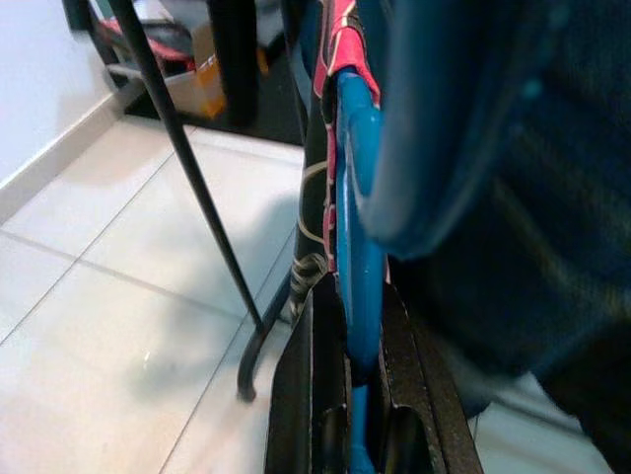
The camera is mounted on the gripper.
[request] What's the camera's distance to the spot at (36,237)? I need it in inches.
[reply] The camera is 43.2 in from the spot at (36,237).
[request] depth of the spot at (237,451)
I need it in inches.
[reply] About 28.6 in.
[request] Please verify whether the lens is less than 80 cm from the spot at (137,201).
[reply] no
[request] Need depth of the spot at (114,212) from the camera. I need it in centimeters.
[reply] 112.6 cm or so.
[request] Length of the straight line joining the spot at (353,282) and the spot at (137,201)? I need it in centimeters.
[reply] It's about 120.0 cm.
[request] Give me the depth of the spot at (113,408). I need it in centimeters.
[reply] Approximately 78.7 cm.
